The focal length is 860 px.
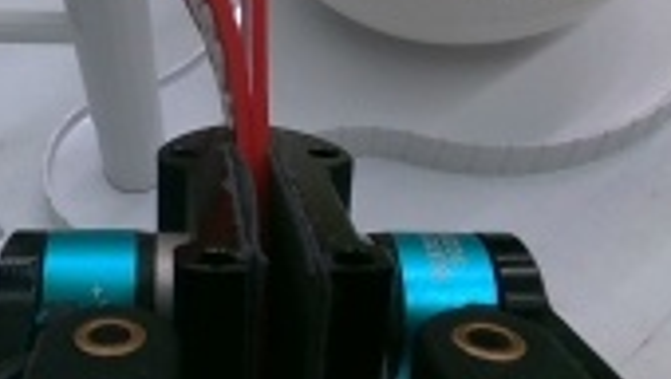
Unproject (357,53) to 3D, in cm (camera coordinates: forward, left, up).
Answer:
(28.7, -0.6, 4.5)

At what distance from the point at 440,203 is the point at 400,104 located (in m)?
0.033

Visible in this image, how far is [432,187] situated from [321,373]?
20.0 centimetres

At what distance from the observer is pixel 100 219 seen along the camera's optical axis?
24.8 cm

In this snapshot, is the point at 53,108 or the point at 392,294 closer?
the point at 392,294

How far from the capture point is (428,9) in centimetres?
25.1

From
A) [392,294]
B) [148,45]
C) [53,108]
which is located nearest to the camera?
[392,294]

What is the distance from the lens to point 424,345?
0.076 metres

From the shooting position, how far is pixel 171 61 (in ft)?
0.919

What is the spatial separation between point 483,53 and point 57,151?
0.141 metres

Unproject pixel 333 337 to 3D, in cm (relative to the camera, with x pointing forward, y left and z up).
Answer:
(8.2, 0.1, -1.4)

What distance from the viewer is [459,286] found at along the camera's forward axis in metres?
0.087

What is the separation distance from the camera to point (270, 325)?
0.309 feet

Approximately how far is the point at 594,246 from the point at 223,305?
0.211 metres

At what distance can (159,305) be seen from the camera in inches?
3.32

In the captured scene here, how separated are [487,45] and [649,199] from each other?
0.068 meters

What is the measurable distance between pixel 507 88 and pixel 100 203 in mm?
133

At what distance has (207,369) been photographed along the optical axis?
0.269ft

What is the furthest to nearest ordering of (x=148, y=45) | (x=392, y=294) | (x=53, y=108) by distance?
(x=53, y=108) → (x=148, y=45) → (x=392, y=294)

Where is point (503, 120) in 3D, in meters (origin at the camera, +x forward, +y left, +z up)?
(0.279, -0.050, 0.022)

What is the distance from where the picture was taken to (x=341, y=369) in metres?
0.083
